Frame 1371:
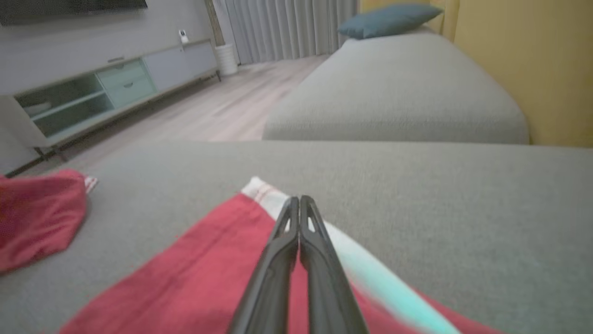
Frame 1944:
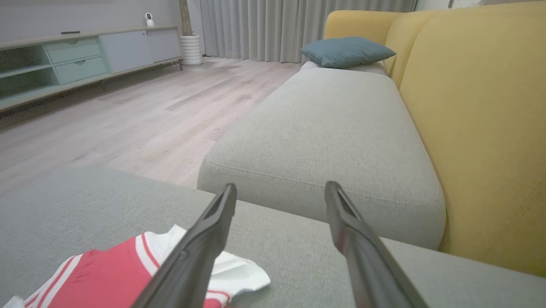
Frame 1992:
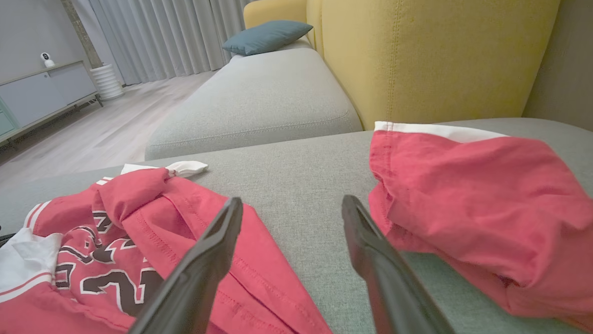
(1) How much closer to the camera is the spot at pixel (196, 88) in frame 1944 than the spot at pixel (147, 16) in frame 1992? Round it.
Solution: 0.97m.
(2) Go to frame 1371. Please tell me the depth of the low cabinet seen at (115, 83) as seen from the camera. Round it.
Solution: Around 1.80m.
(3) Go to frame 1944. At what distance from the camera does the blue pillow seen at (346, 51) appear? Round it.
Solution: Around 1.37m.
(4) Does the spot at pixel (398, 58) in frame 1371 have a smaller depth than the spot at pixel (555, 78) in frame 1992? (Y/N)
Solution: N.
